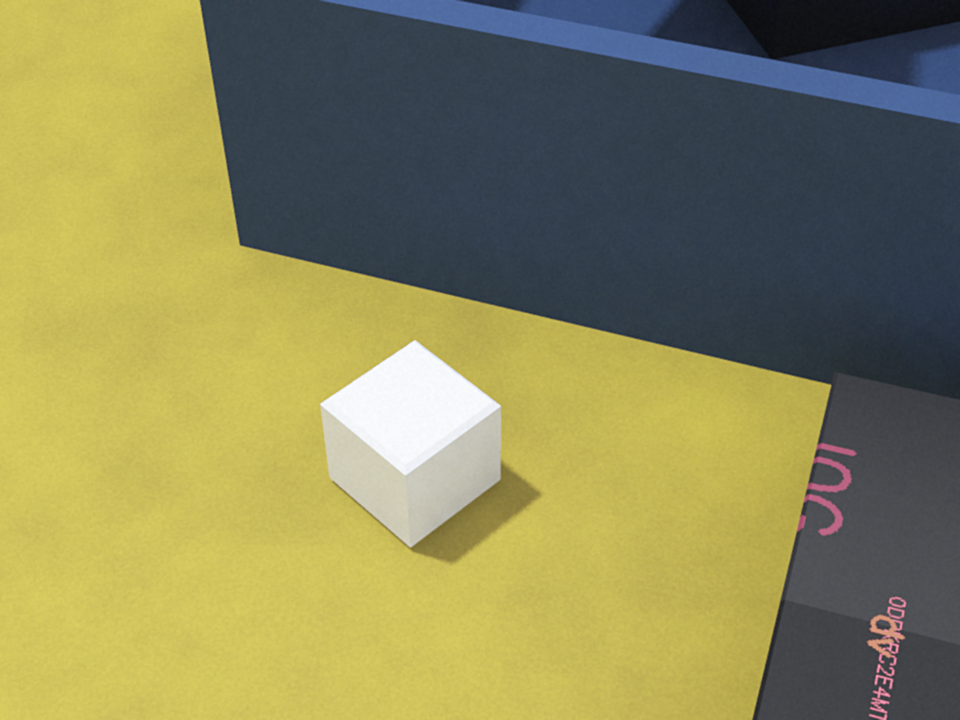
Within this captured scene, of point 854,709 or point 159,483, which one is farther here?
point 159,483

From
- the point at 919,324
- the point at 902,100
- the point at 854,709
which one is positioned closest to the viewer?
the point at 854,709

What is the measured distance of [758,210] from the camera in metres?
0.313

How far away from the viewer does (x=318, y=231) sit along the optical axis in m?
0.361

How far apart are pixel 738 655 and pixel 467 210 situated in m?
0.113

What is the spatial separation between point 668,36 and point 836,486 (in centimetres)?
18.3

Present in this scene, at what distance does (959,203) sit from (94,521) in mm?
183

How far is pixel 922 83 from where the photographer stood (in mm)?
411

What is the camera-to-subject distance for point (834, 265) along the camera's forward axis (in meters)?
0.316

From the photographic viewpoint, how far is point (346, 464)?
311 mm

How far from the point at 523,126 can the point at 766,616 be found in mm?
110

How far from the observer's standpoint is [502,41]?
30.5 centimetres

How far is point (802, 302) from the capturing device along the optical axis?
32.6cm

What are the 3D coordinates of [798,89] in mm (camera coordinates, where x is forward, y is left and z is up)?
(291, -60, 51)

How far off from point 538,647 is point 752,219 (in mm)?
97

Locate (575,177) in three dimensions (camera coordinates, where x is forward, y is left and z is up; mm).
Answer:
(323, -20, 38)

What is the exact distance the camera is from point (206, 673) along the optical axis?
0.291 meters

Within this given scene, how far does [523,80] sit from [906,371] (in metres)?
0.103

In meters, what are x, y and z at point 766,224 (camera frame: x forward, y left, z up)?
(0.315, -0.058, 0.028)

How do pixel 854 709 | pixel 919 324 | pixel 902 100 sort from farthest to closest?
pixel 919 324, pixel 902 100, pixel 854 709

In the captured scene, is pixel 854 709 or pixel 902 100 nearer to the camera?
pixel 854 709

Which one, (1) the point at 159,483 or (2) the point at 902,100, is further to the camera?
(1) the point at 159,483

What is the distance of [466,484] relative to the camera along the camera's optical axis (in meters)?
0.312
